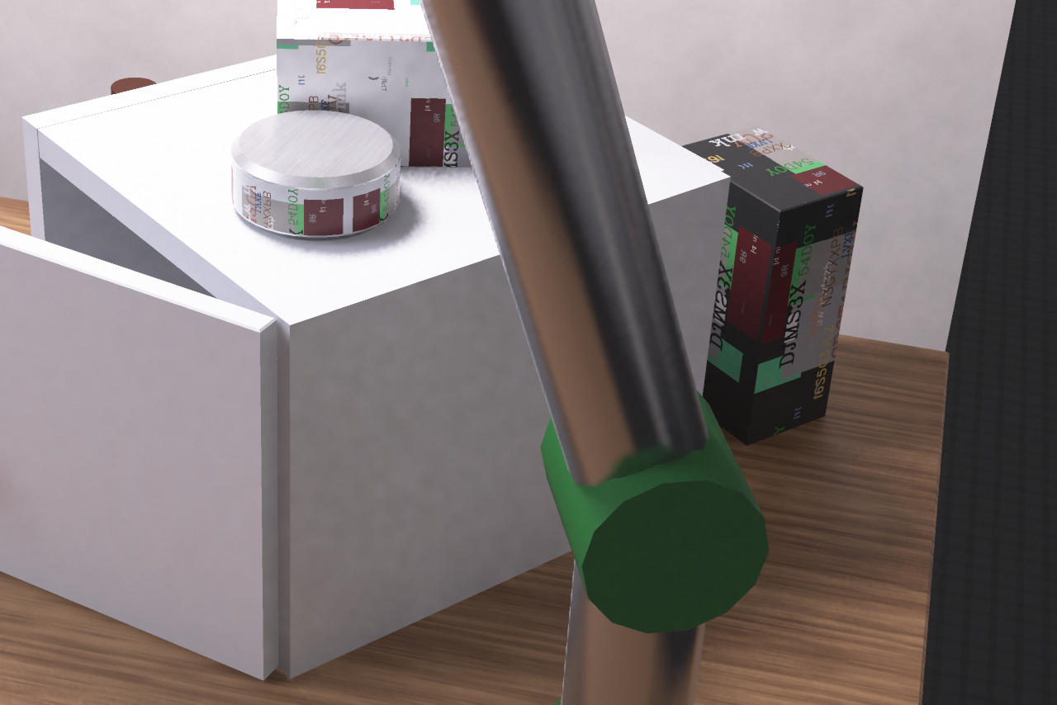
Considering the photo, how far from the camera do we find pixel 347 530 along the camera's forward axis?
39.52 inches

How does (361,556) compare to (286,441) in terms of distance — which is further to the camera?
(361,556)

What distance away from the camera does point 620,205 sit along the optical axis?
0.752 meters

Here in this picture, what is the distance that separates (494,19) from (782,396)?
0.581m

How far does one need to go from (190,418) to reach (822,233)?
41.6cm

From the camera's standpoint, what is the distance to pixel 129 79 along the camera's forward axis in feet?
4.261

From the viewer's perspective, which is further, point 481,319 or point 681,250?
point 681,250

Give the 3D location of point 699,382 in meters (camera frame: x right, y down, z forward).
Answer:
(0.098, 0.017, 1.141)

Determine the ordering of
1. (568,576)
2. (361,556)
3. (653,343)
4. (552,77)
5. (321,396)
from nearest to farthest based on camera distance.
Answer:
(552,77) < (653,343) < (321,396) < (361,556) < (568,576)

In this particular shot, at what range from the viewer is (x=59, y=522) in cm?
104.0

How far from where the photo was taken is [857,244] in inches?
62.20

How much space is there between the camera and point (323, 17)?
1.040 metres

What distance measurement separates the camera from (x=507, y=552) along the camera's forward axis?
3.598ft

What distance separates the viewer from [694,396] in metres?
0.823

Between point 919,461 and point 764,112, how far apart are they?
1.321 ft

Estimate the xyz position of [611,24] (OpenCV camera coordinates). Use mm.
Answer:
(64, -252, 1531)

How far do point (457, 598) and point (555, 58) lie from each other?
0.449 metres
